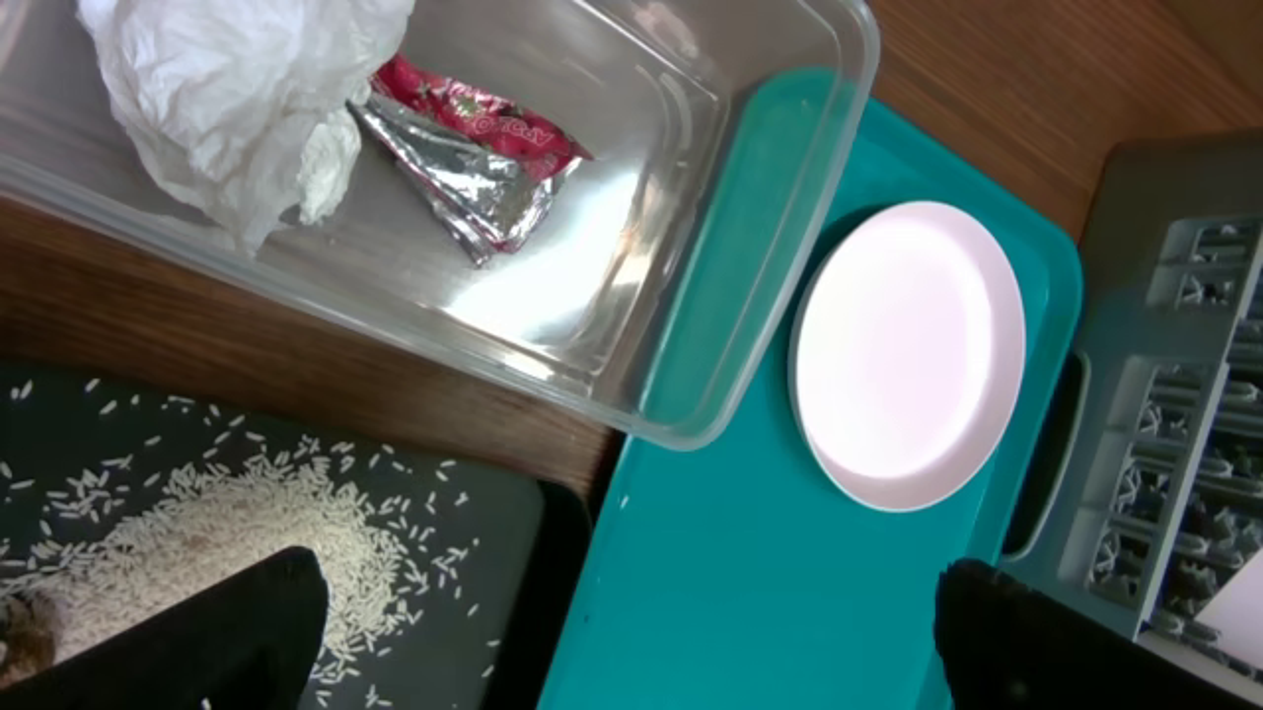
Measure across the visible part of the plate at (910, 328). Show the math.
Physical span ≈ 18.4 cm
Edge pixels: (907, 204), (907, 509)
Span in pixels = 509 − 204 = 305 px
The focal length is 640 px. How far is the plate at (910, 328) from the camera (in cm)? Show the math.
Distance = focal length × physical span / span in pixels = 640 × 18.4 / 305 = 38.6 cm
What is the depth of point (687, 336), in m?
0.32
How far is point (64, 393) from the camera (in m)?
0.24
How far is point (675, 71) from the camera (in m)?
0.32
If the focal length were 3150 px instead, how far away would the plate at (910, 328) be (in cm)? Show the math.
Distance = focal length × physical span / span in pixels = 3150 × 18.4 / 305 = 190.0 cm
